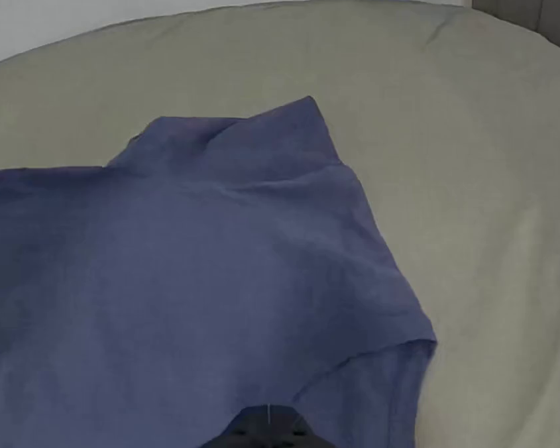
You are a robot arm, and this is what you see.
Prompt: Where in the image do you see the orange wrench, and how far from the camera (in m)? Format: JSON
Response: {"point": null, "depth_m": null}

Prompt: shirt visible? Format: JSON
Response: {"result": true}

Prompt: Depth order question: does the spot at 236,261 come after the spot at 286,168 going away from the camera? Format: JSON
Response: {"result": false}

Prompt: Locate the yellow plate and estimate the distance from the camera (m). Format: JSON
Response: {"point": null, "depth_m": null}

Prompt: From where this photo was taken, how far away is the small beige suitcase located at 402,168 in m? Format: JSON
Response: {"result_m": null}

